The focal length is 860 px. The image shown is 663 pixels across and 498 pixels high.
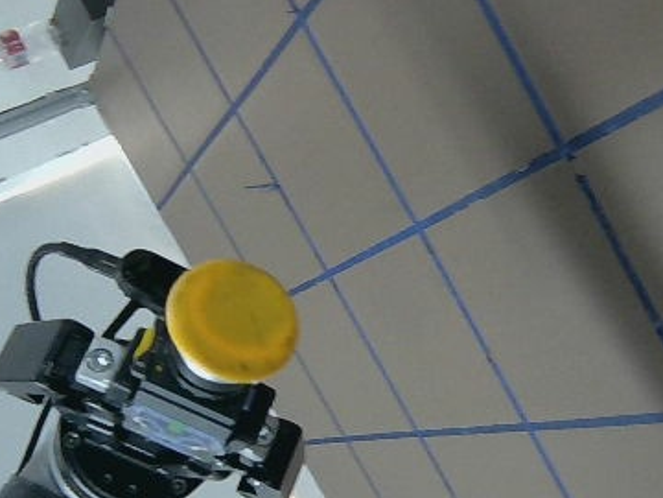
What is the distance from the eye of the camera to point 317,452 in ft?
4.688

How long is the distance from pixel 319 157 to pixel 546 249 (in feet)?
1.090

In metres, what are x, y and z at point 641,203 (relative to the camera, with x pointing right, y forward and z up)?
(0.229, 0.631, 0.033)

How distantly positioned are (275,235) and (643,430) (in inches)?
23.18

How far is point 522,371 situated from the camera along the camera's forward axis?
0.847 m

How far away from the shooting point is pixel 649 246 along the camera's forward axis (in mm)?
642

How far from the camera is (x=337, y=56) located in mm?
868

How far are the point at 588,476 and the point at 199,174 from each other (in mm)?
731

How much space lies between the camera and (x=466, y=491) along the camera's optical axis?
1.058m

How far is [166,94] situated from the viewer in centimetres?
125.8

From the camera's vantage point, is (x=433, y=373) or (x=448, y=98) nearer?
(x=448, y=98)

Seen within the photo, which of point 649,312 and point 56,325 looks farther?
point 649,312

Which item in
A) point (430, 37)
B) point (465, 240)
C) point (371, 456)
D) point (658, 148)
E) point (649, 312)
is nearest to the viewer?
point (658, 148)

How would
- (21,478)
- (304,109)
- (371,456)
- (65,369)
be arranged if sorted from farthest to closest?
(371,456)
(304,109)
(21,478)
(65,369)

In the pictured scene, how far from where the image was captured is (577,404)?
798 millimetres

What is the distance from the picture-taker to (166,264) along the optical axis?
44.5cm

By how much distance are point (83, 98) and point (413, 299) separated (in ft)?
2.785

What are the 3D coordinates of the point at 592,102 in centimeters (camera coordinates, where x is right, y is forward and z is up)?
(19.0, 63.0, 10.6)

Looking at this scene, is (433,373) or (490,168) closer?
(490,168)

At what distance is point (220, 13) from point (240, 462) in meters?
0.780

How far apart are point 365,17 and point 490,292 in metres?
0.283

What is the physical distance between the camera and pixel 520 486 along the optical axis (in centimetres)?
94.7

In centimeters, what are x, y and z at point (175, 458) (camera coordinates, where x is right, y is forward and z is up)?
(-6.7, 36.3, -8.9)
